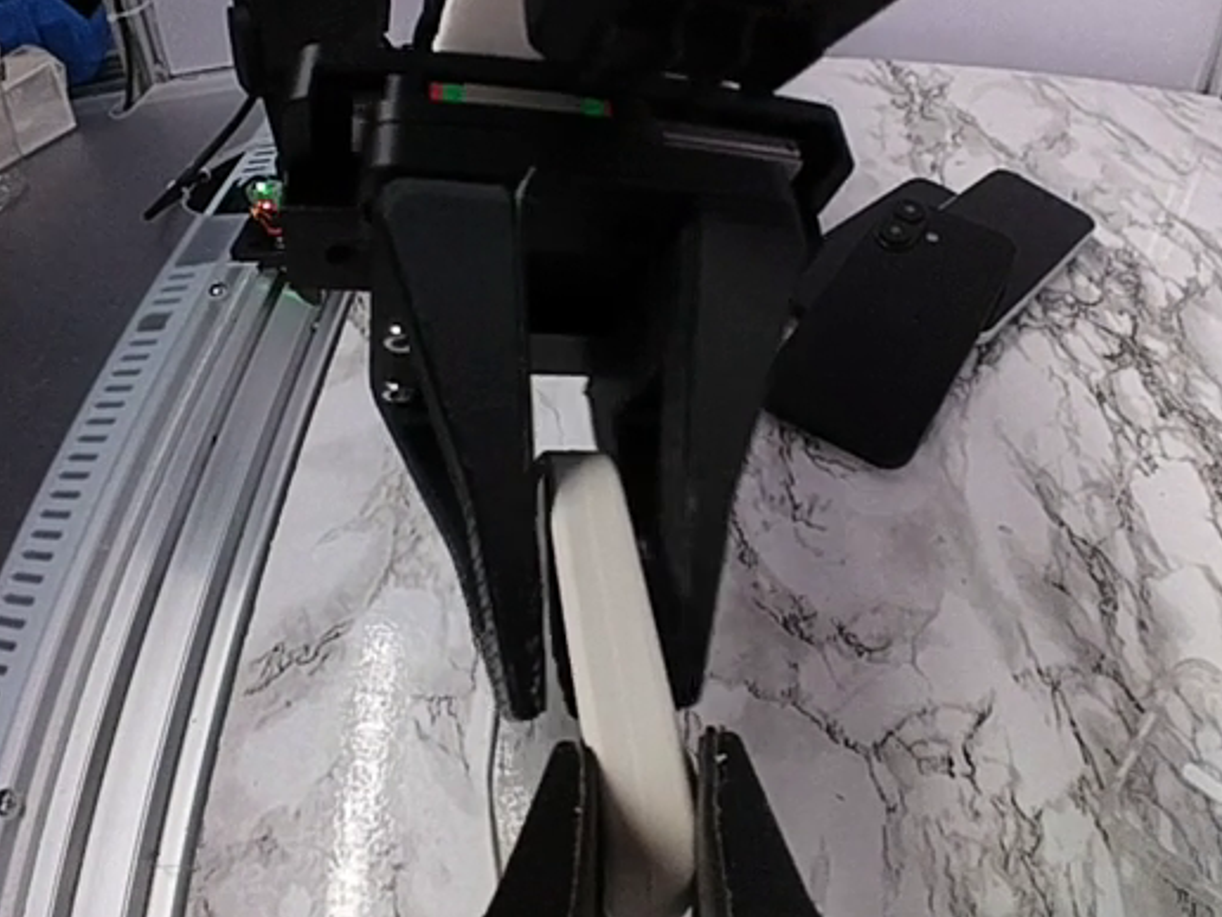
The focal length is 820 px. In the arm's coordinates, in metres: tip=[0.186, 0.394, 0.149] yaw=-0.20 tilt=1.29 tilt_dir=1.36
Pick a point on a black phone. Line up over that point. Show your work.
Black phone: at (863, 375)
Going straight down, the gripper lands at: (645, 778)
Error right in the image ≈ 0.096 m
Error up in the image ≈ 0.203 m
Image right, in the arm's axes = (cos(yaw), sin(yaw)) = (cos(-0.20), sin(-0.20)) = (0.980, -0.199)
Image up, in the arm's axes = (-sin(yaw), cos(yaw)) = (0.199, 0.980)
Move = error right · image right + error up · image up = 0.096 · (0.980, -0.199) + 0.203 · (0.199, 0.980) = (0.134, 0.180) m
Target = tip + move = (0.186, 0.394) + (0.134, 0.180) = (0.320, 0.574) m
Distance to move = √(0.134² + 0.180²) = 0.224 m
Already lined up (within 0.02 m)? 0.224 ≥ 0.02, so no
